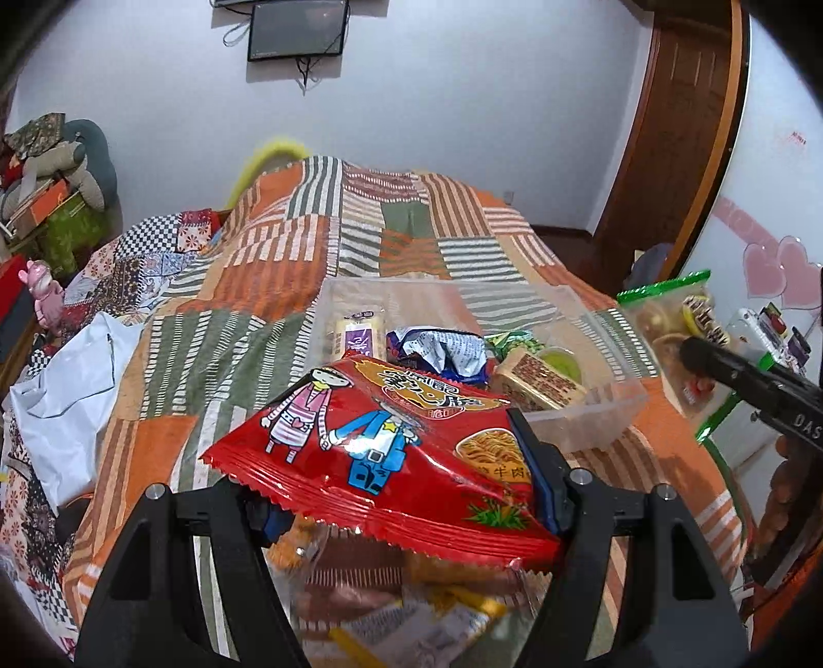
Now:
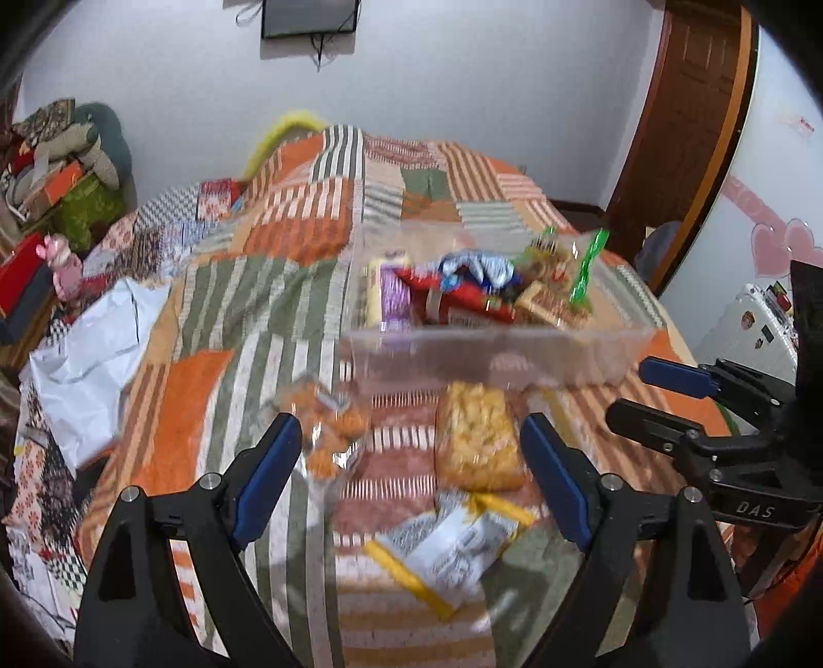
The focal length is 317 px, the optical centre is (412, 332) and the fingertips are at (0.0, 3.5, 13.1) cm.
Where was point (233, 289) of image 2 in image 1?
[197, 345]
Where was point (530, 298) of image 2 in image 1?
[511, 367]
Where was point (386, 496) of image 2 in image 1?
[351, 584]
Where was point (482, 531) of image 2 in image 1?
[448, 628]
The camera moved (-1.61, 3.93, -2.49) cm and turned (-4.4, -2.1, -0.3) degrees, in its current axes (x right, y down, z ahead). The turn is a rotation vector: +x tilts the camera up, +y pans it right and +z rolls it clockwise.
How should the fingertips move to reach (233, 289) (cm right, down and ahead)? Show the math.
Match in image 1: (197, 345)
Lens distortion: too large to triangulate
Estimated depth ≈ 29.6 cm
Right of the camera ≈ -19.1 cm
Down from the camera ≈ -4.6 cm
From the fingertips = (right, down, depth) - fingertips = (-19.1, -4.6, 29.6) - (0.0, 3.5, 13.1) = (-19.1, -8.1, 16.5) cm
If I closed now, would that point be between the fingertips? no
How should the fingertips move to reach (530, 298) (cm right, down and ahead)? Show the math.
Match in image 1: (511, 367)
Lens distortion: too large to triangulate
Estimated depth ≈ 25.5 cm
Right of the camera ≈ 10.0 cm
Down from the camera ≈ -2.9 cm
From the fingertips = (right, down, depth) - fingertips = (10.0, -2.9, 25.5) - (0.0, 3.5, 13.1) = (10.0, -6.4, 12.4) cm
If I closed now, would that point be between the fingertips? no
